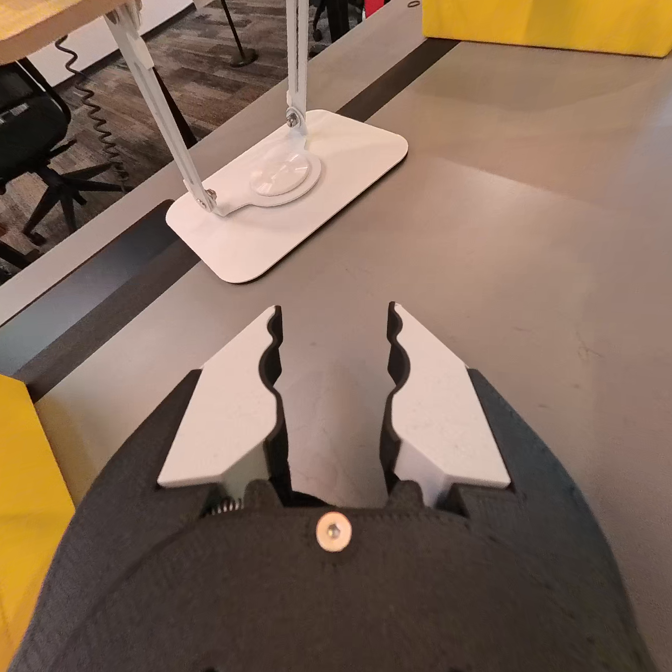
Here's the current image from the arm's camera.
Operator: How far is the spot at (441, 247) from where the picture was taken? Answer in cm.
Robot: Approx. 21.7 cm
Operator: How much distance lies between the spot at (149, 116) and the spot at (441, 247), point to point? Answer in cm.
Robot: Approx. 295.7 cm
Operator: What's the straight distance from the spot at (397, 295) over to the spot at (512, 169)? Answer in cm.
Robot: Approx. 15.7 cm
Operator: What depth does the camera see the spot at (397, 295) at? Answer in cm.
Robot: Approx. 20.6 cm
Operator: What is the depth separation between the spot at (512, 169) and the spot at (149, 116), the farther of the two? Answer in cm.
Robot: Approx. 193.1 cm
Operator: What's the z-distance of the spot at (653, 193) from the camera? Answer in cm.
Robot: Approx. 20.3 cm
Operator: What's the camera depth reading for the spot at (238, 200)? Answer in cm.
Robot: Approx. 28.2 cm
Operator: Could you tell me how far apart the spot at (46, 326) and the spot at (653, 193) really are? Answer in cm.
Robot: Approx. 51.1 cm
